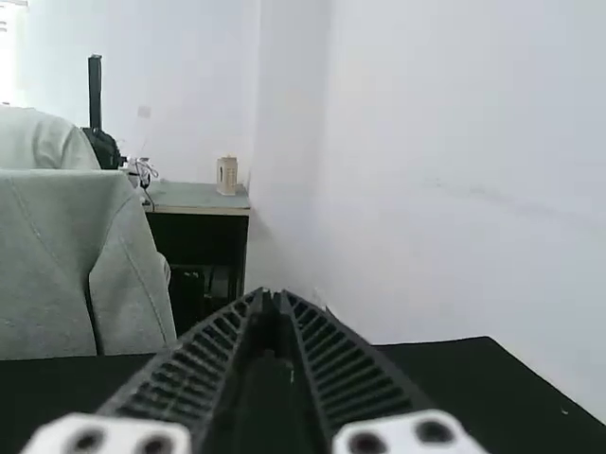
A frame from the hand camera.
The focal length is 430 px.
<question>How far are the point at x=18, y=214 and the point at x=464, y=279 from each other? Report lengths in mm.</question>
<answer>713</answer>
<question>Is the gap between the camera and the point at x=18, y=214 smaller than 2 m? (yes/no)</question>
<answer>yes</answer>
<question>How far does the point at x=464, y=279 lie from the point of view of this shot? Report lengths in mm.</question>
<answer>742</answer>
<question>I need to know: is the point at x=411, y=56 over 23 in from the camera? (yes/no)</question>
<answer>yes</answer>
